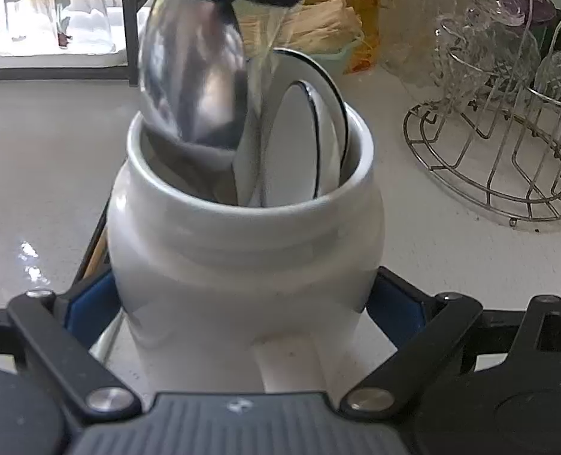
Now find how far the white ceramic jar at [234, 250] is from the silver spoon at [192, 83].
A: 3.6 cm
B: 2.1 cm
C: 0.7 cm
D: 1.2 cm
A
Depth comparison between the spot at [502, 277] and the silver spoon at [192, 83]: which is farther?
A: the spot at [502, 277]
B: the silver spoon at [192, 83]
A
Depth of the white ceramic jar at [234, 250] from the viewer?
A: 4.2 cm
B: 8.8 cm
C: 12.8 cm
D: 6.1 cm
B
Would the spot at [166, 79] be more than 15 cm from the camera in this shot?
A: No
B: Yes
A
